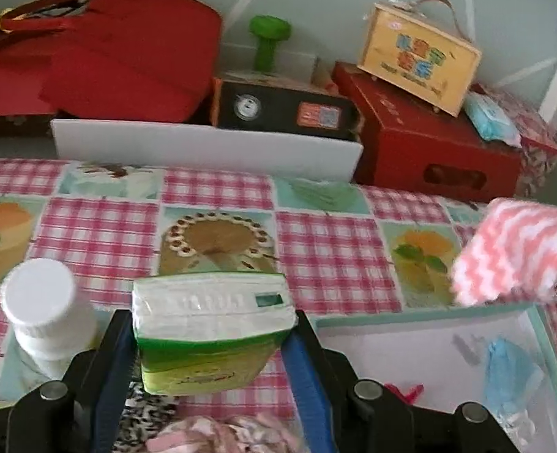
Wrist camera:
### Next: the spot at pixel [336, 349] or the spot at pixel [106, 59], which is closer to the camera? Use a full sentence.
When the spot at pixel [336, 349] and the spot at pixel [106, 59] are compared by distance to the camera, the closer is the spot at pixel [336, 349].

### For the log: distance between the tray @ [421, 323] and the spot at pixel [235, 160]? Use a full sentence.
A string stretched from the tray @ [421, 323] to the spot at pixel [235, 160] would measure 29 cm.

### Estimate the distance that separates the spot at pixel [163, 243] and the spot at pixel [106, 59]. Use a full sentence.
Measured point to point, the spot at pixel [163, 243] and the spot at pixel [106, 59] are 23 cm apart.

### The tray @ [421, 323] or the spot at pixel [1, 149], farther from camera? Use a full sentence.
Of the tray @ [421, 323] and the spot at pixel [1, 149], the one with the larger depth is the spot at pixel [1, 149].

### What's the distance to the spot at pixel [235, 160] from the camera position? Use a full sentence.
The spot at pixel [235, 160] appears at a camera distance of 47 cm.

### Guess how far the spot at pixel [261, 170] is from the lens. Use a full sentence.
From the lens, the spot at pixel [261, 170] is about 48 cm away.

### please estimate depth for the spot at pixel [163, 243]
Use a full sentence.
The z-distance from the camera to the spot at pixel [163, 243] is 35 cm.

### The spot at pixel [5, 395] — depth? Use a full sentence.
The depth of the spot at pixel [5, 395] is 22 cm.

